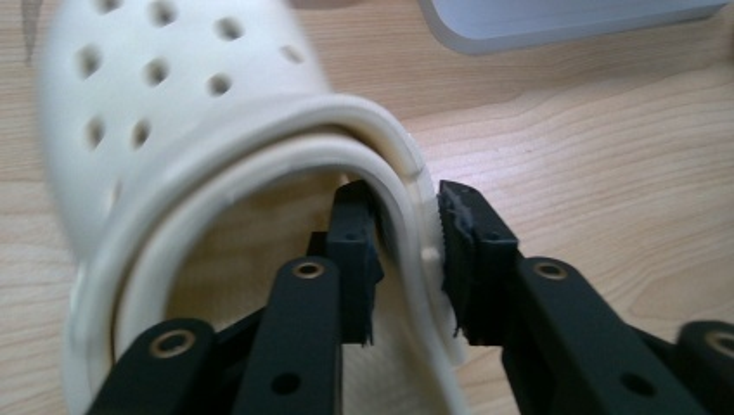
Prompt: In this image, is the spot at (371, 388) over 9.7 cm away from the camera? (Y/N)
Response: Y

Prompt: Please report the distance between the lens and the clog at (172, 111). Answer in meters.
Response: about 0.092 m

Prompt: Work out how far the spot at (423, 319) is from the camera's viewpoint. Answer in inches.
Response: about 4.3 in

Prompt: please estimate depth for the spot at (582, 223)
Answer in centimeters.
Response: about 19.9 cm

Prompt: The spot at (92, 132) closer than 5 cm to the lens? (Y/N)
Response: N

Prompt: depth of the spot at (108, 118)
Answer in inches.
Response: about 3.8 in

